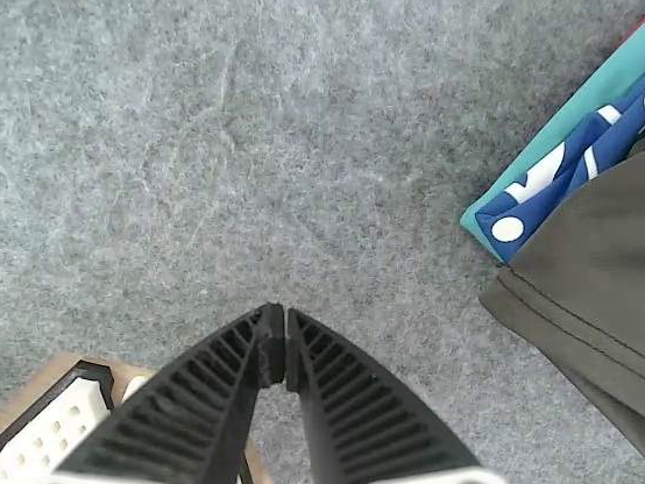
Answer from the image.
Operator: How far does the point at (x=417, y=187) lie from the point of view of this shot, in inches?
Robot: It's roughly 9.1 inches from the lens.
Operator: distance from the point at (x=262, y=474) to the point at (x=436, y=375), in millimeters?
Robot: They're about 97 millimeters apart.
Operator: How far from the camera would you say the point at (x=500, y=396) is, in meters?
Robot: 0.264 meters from the camera.
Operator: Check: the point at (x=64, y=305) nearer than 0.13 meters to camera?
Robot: no
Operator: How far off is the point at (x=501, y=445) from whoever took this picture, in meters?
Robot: It's about 0.272 meters away.
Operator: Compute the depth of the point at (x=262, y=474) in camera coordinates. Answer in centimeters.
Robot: Close to 25.9 centimeters.
